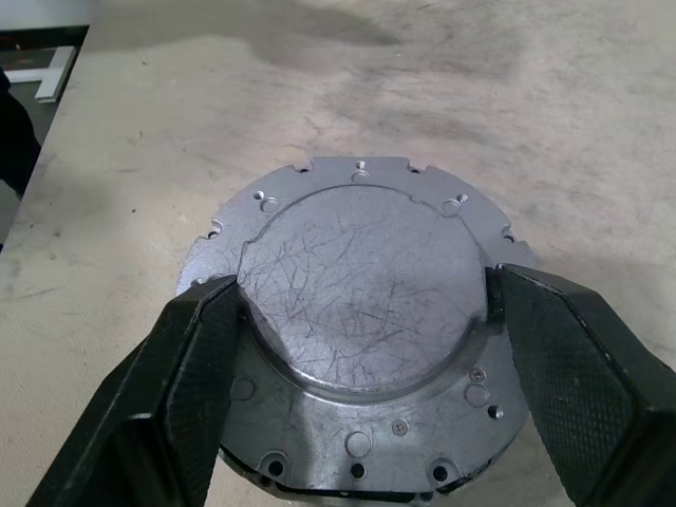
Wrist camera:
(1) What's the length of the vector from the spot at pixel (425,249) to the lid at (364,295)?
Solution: 0.019 m
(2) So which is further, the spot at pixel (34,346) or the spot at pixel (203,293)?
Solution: the spot at pixel (34,346)
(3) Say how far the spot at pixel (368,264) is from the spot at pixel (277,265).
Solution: 0.021 m
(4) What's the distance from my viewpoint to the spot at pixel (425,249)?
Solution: 0.099 m
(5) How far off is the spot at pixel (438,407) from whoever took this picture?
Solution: 0.085 m
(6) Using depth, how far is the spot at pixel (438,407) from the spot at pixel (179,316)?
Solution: 0.054 m
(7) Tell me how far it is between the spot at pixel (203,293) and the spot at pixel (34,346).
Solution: 0.087 m
